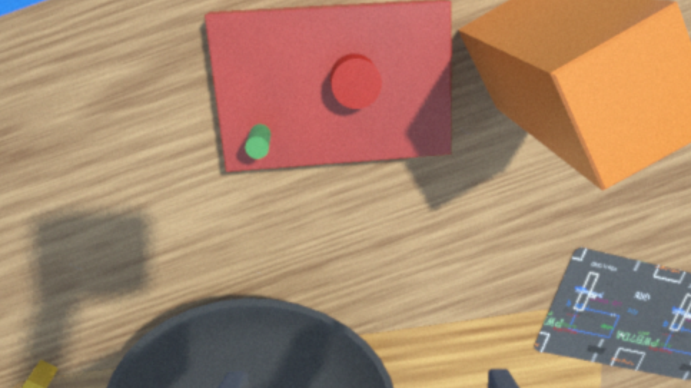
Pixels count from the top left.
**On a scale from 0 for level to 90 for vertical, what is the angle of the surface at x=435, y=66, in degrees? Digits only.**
0

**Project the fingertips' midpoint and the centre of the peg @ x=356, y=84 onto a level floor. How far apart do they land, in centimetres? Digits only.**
5.3

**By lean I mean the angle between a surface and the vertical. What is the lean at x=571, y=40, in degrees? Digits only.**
0

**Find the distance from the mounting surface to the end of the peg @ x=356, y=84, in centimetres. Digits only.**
1.2

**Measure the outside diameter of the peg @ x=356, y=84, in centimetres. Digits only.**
1.7

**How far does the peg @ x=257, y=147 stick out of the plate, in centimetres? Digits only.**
1.7

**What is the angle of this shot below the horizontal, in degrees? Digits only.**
69

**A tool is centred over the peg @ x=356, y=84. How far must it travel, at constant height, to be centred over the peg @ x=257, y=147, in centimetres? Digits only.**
3.9

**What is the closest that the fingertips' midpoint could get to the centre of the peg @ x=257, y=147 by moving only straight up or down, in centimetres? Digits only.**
4.3

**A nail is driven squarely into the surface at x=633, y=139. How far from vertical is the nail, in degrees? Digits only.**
0

